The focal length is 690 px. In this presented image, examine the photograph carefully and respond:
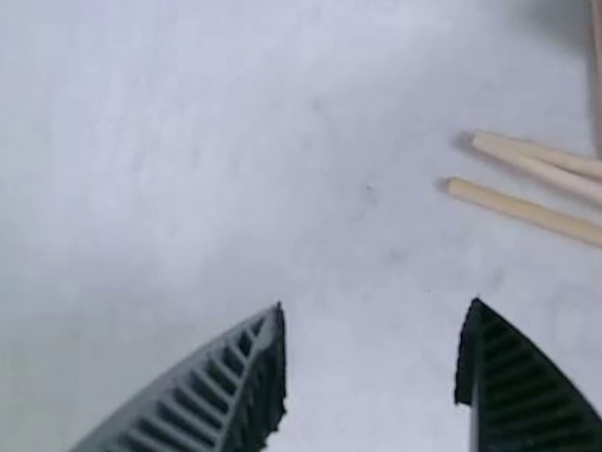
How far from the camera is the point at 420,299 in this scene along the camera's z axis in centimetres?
18.7

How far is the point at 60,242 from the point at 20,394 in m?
0.041

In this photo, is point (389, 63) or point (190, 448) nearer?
point (190, 448)

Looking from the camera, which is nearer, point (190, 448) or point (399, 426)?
point (190, 448)

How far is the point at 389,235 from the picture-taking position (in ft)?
0.626

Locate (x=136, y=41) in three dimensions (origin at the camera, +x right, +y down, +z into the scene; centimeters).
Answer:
(-5.0, -5.6, 20.7)

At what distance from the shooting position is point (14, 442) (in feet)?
0.605

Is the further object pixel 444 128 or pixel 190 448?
pixel 444 128

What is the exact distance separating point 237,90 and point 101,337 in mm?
79

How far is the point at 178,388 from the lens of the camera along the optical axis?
10.9cm

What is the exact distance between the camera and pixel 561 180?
0.189 m

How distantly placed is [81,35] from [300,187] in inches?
3.25

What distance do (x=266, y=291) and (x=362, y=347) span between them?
0.030 meters

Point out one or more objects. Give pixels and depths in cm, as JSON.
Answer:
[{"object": "table", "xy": [67, 57], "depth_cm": 20.7}]

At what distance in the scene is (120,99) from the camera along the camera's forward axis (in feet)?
0.666

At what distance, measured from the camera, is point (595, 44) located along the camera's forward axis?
0.199 meters

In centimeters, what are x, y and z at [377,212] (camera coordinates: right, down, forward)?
(2.1, -0.4, 19.2)

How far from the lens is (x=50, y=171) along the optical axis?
19.9cm
